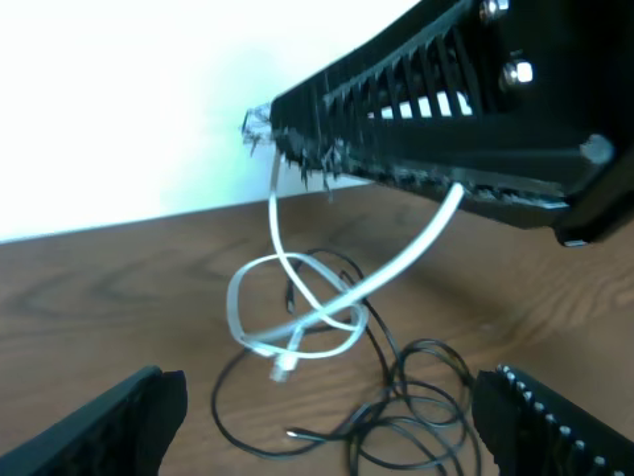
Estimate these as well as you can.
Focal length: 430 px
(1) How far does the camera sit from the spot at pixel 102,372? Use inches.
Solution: 18.2
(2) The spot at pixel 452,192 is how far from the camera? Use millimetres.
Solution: 108
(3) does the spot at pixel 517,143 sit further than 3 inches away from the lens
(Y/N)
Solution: Y.
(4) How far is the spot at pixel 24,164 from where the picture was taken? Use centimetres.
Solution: 48.2
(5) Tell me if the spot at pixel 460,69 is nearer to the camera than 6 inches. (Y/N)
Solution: Y.
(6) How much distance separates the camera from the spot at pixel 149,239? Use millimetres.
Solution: 587
